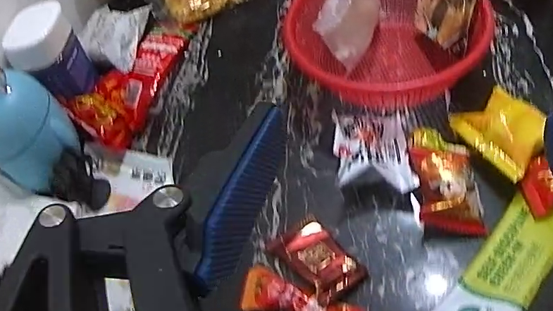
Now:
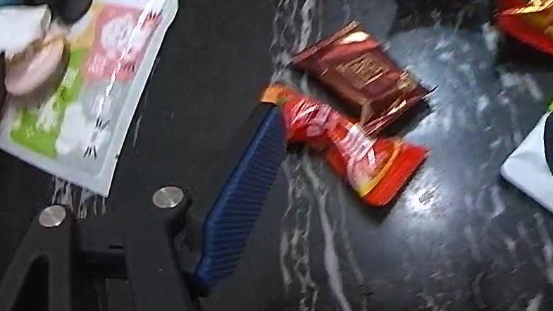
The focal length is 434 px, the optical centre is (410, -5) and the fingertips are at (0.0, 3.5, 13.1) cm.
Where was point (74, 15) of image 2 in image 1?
[98, 204]
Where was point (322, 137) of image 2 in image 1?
[290, 308]
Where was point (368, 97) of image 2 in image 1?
[319, 280]
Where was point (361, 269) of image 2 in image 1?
out of view
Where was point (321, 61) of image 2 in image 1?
[287, 250]
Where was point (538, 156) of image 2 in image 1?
out of view
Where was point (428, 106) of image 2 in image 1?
[367, 279]
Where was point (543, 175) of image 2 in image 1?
out of view
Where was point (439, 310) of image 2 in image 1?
out of view
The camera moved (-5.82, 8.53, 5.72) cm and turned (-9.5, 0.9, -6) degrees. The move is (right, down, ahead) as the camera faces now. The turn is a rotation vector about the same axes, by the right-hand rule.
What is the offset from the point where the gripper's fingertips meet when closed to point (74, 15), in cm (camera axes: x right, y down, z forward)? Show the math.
In image 1: (98, 204)
Lens distortion: too large to triangulate
Depth by eye ≈ 21.3 cm
Right of the camera ≈ -21.3 cm
Down from the camera ≈ 1.3 cm
From the fingertips = (right, down, depth) - fingertips = (-21.3, 1.3, 21.3) - (0.0, 3.5, 13.1) = (-21.3, -2.2, 8.2) cm
Would closing now pinch that exact spot? no
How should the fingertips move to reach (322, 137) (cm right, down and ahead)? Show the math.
In image 1: (290, 308)
Lens distortion: too large to triangulate
Depth by eye ≈ 18.1 cm
Right of the camera ≈ -3.9 cm
Down from the camera ≈ 6.2 cm
From the fingertips = (right, down, depth) - fingertips = (-3.9, 6.2, 18.1) - (0.0, 3.5, 13.1) = (-3.9, 2.7, 5.0) cm
Would closing now pinch that exact spot? no
